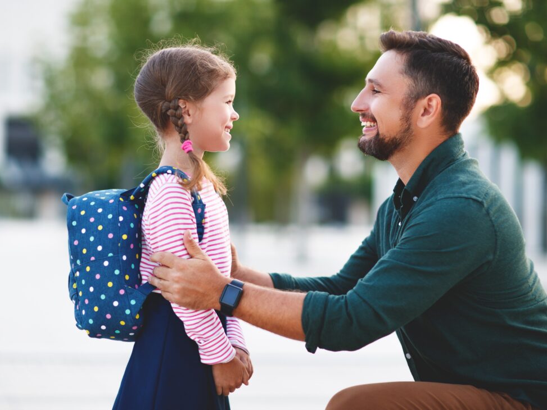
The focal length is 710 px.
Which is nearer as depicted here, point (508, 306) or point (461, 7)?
point (508, 306)

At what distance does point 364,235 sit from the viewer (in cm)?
3828

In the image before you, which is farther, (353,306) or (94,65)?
(94,65)

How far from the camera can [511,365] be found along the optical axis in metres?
2.42

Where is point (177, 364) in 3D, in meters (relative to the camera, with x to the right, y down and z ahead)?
(-0.33, 0.54, 2.41)

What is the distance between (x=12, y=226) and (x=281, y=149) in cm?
3042

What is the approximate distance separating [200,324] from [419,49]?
1315 millimetres

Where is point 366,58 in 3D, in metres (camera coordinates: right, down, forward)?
(2.22, -3.50, 16.93)

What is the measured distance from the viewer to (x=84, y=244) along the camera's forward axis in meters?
2.33

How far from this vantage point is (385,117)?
8.98 feet

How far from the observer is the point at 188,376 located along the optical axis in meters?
2.41

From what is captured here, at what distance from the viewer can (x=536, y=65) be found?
36.6 feet

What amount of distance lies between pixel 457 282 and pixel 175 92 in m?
1.15

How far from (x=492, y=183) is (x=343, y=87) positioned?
1467cm

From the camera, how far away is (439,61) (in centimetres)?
265

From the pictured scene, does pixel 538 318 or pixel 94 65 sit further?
pixel 94 65

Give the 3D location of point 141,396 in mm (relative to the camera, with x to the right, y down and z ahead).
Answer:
(-448, 653, 2406)

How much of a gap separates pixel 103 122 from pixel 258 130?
7021mm

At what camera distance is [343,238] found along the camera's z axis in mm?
36019

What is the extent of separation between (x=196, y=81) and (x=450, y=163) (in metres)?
0.97

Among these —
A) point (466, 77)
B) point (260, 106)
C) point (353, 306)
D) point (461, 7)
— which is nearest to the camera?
point (353, 306)

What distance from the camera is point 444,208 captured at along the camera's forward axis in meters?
2.33

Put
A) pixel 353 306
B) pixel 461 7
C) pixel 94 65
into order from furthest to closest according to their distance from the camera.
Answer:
1. pixel 94 65
2. pixel 461 7
3. pixel 353 306
